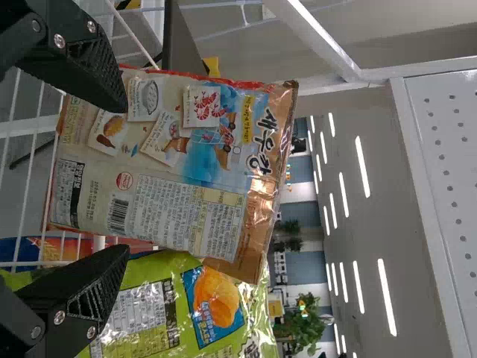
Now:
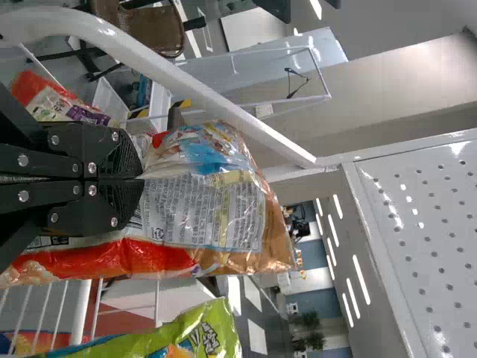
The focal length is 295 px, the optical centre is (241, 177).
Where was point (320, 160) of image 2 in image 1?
[365, 73]
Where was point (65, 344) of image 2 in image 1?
[89, 251]
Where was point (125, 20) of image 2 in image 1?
out of view
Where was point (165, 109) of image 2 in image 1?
[158, 1]
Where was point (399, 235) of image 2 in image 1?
[443, 164]
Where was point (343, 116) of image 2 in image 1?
[359, 24]
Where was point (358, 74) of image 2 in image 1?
out of view
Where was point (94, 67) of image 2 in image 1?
out of view
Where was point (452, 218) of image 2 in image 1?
out of view
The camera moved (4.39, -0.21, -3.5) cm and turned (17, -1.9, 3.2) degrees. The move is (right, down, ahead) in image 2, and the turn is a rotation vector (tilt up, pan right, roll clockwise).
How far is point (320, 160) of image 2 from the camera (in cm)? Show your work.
In image 1: (365, 73)
Lens distortion: small
Without the rotation = (365, 73) rotated by (-17, 1.9, -3.2) degrees = (366, 157)
Parallax in x = 366 - 320 = 46 px
Pixels from centre = 366 - 241 = 125 px
Depth = (focal length * move right - pixels from centre * move ahead) / parallax = (295 * 4.39 - 125 * (-3.5)) / 46 = (1295.05 - (-437.5)) / 46 = 1732.55 / 46 = 37.7 cm
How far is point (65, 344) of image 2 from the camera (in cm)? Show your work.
In image 1: (89, 251)
Lens distortion: small
Without the rotation = (89, 251) rotated by (-17, 1.9, -3.2) degrees = (89, 362)
Parallax in x = 89 - 65 = 24 px
Pixels from centre = 89 - 241 = -152 px
Depth = (focal length * move right - pixels from centre * move ahead) / parallax = (295 * 4.39 - (-152) * (-3.5)) / 24 = (1295.05 - 532) / 24 = 763.05 / 24 = 31.8 cm
